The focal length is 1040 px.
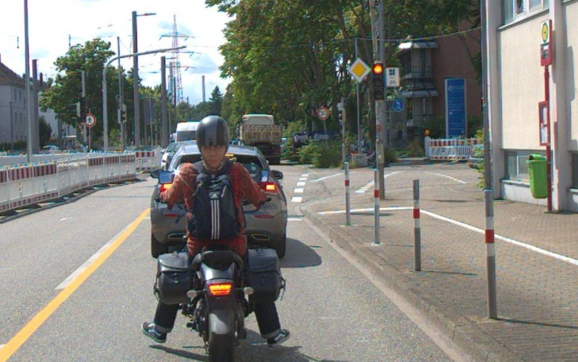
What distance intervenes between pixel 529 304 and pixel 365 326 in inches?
54.0

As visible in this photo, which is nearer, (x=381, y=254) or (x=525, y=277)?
(x=525, y=277)

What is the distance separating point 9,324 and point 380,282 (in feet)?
14.0

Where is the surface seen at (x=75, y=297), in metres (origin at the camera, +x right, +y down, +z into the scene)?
(-2.08, 1.08, 10.11)

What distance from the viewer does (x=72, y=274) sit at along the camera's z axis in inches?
465

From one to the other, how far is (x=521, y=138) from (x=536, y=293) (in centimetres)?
1209

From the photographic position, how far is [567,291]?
370 inches

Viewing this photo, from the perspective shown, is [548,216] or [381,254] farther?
[548,216]

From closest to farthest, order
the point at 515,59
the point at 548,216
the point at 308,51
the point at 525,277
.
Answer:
the point at 525,277
the point at 548,216
the point at 515,59
the point at 308,51

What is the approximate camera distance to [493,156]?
74.5 feet

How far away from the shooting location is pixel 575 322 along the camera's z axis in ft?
26.0

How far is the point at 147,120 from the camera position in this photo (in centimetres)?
5561

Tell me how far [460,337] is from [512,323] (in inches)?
16.4

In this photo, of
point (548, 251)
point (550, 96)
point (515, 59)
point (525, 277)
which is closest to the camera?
point (525, 277)

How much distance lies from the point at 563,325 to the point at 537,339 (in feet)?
1.64

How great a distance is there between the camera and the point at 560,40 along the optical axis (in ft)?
59.7

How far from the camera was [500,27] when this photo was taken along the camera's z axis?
2248 centimetres

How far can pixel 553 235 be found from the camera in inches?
566

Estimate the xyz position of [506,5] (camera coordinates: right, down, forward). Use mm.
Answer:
(4654, -3568, 22286)

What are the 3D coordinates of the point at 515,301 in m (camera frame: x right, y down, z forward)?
(1.94, 0.98, 9.04)

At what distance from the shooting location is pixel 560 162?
18329mm

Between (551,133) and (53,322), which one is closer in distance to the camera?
(53,322)

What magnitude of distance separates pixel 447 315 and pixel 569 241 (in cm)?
549
